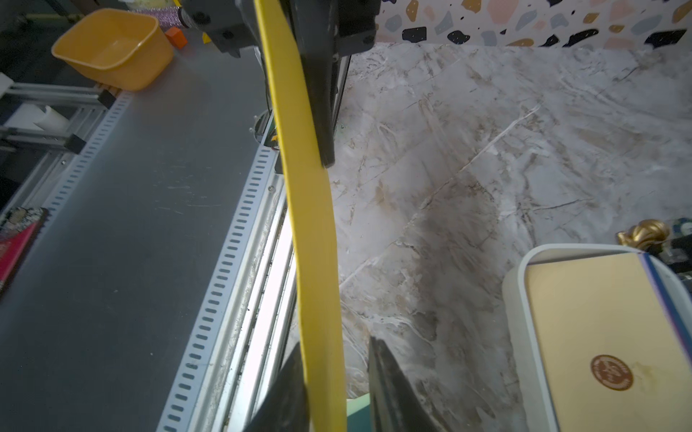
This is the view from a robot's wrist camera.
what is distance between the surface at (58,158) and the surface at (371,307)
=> About 0.67 m
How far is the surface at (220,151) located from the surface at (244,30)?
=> About 0.36 m
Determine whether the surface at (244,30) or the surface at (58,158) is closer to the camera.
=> The surface at (244,30)
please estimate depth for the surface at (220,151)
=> About 0.46 m
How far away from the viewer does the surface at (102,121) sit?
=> About 0.52 m
